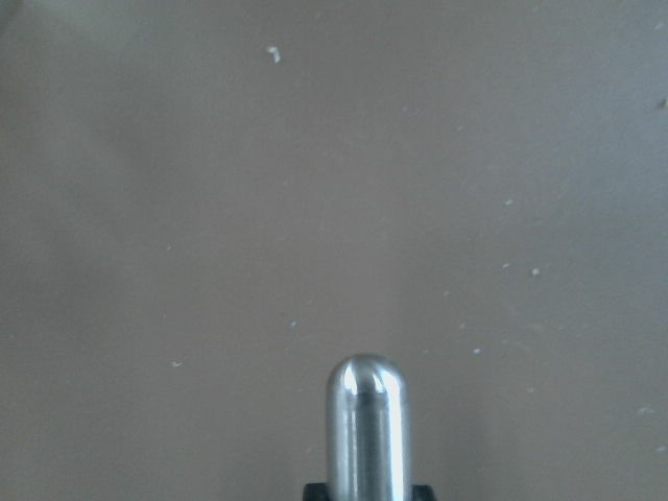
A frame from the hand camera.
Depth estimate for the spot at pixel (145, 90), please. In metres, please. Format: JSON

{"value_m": 0.208}

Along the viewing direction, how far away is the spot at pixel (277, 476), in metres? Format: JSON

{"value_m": 0.194}

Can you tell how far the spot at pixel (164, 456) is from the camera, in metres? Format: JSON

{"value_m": 0.194}

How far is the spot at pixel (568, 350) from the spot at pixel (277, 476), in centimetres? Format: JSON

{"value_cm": 12.9}

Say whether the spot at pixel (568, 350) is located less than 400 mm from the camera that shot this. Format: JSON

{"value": true}

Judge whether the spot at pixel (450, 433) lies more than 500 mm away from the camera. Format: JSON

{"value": false}

